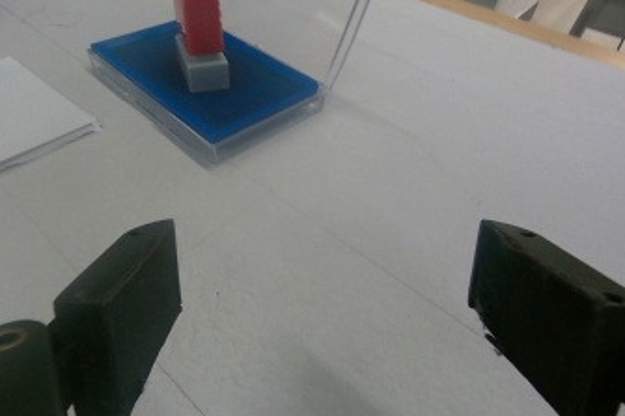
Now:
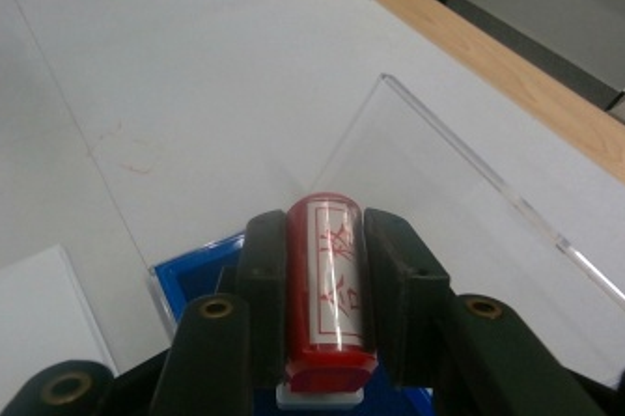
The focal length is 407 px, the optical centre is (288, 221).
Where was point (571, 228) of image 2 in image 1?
[391, 21]
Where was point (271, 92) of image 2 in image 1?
out of view
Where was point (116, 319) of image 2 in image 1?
[67, 87]
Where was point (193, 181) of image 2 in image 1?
[111, 26]
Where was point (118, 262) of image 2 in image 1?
[62, 64]
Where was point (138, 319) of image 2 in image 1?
[85, 85]
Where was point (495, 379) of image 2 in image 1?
on the gripper
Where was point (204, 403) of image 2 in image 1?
on the gripper
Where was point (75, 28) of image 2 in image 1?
out of view
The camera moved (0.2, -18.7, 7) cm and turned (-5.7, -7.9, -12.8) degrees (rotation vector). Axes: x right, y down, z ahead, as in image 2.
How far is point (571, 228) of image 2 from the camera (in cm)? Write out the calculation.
Same point in image 1: (391, 21)
Lens distortion: small
With the camera's turn undone = (391, 21) rotated by (5.7, 7.9, 12.8) degrees = (513, -7)
Shift in y = -7 − 228 = -235 px
Pixels from centre = -7 − 221 = -228 px
Depth = (focal length × move down − pixels from centre × move ahead) ÷ shift = (407 × (-18.7) − (-228) × 7) ÷ (-235) = (-7610.9 − (-1596)) ÷ (-235) = -6014.9 ÷ (-235) = 25.6 cm
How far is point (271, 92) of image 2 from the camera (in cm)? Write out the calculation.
Same point in image 1: out of view, so can't triangulate
Depth ≈ 30.1 cm
